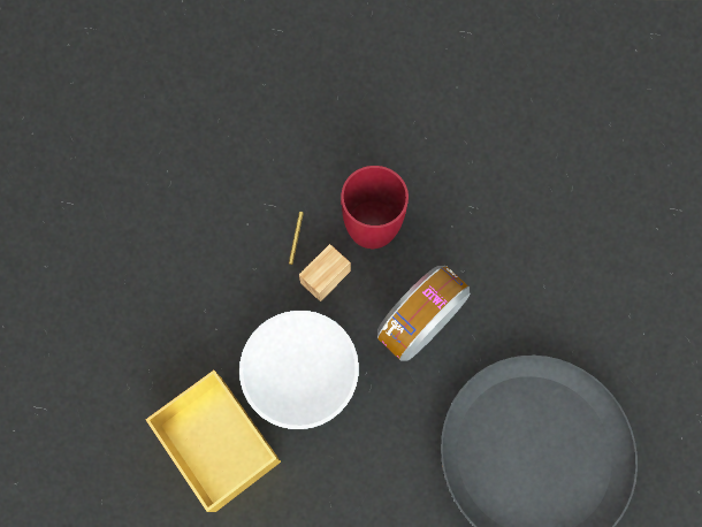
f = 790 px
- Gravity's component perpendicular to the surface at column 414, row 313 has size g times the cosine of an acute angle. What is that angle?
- 20 deg
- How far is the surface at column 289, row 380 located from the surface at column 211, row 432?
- 0.080 m
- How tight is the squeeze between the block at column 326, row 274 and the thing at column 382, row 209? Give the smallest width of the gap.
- 0.020 m
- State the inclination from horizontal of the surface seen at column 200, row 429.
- 0 deg
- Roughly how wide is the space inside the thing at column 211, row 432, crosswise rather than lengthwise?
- 0.063 m
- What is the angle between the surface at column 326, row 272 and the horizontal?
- 0 deg
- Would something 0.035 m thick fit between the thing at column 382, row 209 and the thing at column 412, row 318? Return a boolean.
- True
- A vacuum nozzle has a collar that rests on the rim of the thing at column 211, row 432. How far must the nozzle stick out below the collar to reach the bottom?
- 0.042 m
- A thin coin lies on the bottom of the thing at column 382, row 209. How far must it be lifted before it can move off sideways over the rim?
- 0.066 m
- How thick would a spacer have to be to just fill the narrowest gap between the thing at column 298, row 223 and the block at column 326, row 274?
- 0.018 m
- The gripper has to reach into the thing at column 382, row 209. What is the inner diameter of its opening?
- 0.053 m
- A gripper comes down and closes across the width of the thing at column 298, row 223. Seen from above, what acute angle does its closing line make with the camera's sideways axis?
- 9 deg
